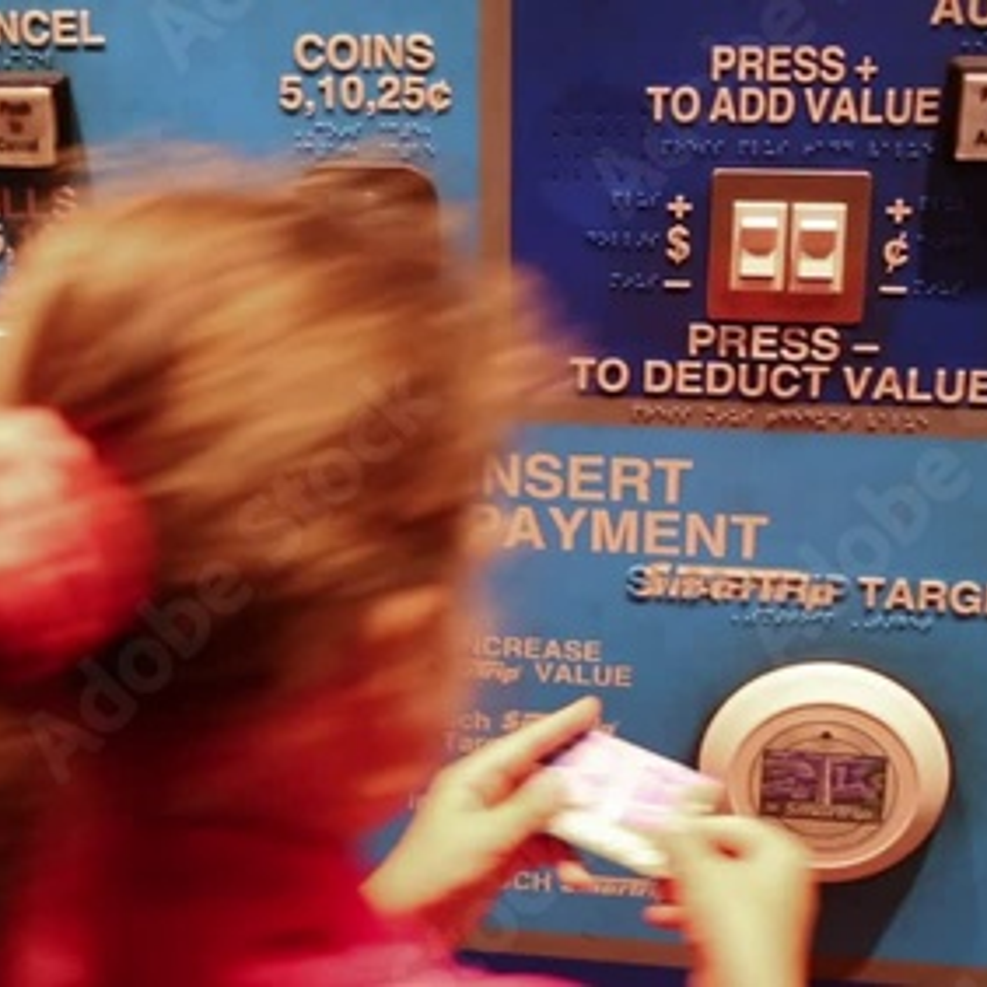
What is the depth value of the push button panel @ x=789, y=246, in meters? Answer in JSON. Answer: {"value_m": 1.371}
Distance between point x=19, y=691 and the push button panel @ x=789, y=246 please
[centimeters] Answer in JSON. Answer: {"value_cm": 47.1}
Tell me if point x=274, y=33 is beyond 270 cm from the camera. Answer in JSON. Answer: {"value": false}
